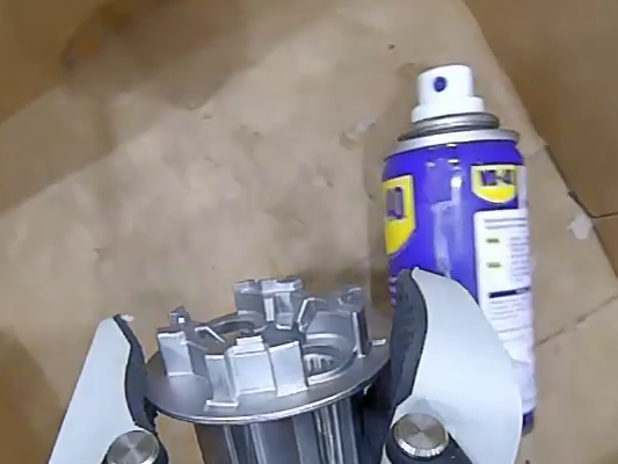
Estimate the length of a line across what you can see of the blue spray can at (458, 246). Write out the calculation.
Actual size ~ 4.5 cm
Edges: (385, 250), (530, 244)
Size in the image = sqrt((530 - 385)**2 + (250 - 244)**2) = 145 px
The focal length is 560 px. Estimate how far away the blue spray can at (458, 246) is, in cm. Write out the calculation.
Depth = focal length * actual size / size in the image = 560 * 4.5 / 145 = 17.4 cm
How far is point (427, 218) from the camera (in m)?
0.168
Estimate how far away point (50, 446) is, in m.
0.209
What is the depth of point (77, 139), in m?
0.202
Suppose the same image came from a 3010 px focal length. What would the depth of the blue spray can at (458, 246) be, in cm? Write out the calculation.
Depth = focal length * actual size / size in the image = 3010 * 4.5 / 145 = 93.4 cm
